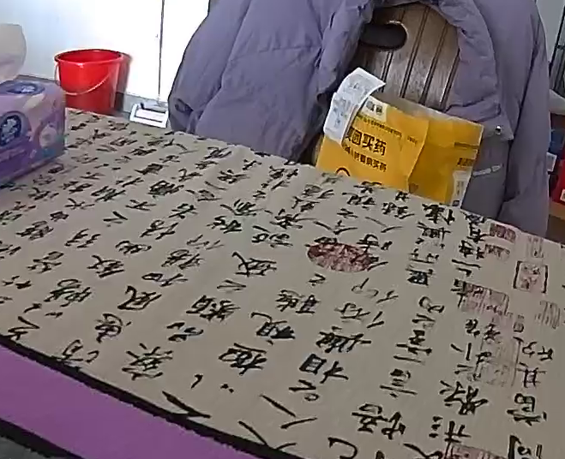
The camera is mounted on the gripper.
- Given the calligraphy tablecloth seen at (288,297) and the spot at (309,2), return the one farther from the camera.
A. the calligraphy tablecloth seen at (288,297)
B. the spot at (309,2)
- B. the spot at (309,2)
- Given the spot at (141,228) and the spot at (74,76), return the one farther from the camera.
A. the spot at (141,228)
B. the spot at (74,76)
- B. the spot at (74,76)
- Given the spot at (452,201) and the spot at (229,318), return the one farther from the camera.
A. the spot at (452,201)
B. the spot at (229,318)
- A. the spot at (452,201)
- Given the spot at (378,133) and the spot at (252,340), return the one farther from the camera.
A. the spot at (378,133)
B. the spot at (252,340)
- A. the spot at (378,133)
- How far is the spot at (229,318) to the calligraphy tablecloth seen at (288,297)?
A. 2.7 cm
B. 4.1 cm
C. 6.3 cm
- B. 4.1 cm
- Distance from the spot at (378,133) to the spot at (309,2)?
A. 17.3 cm
B. 32.0 cm
- B. 32.0 cm
- How far is it from the spot at (141,228) over to the spot at (252,340)?
A. 8.3 cm
B. 13.2 cm
- B. 13.2 cm
